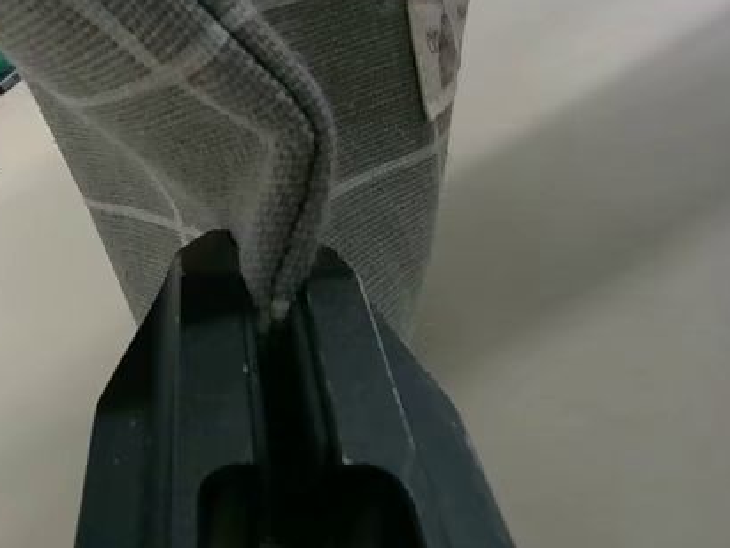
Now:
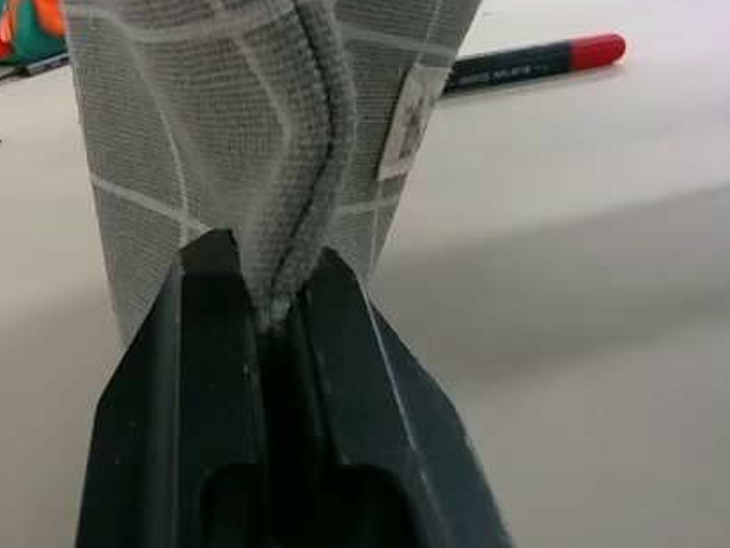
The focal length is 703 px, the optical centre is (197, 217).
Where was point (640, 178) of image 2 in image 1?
[631, 9]
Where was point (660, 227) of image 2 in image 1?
[665, 60]
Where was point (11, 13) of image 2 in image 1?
out of view
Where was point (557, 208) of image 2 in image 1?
[552, 72]
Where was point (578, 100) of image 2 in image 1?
out of view
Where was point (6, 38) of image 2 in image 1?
out of view
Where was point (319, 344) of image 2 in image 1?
on the gripper
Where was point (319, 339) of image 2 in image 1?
on the gripper
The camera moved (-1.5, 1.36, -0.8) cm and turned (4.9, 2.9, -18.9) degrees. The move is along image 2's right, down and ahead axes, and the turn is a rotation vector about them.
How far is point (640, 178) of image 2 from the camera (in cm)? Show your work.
In image 1: (631, 9)
Lens distortion: too large to triangulate
Estimated depth ≈ 25.8 cm
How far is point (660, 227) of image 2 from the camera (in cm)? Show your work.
In image 1: (665, 60)
Lens distortion: too large to triangulate
Estimated depth ≈ 22.6 cm
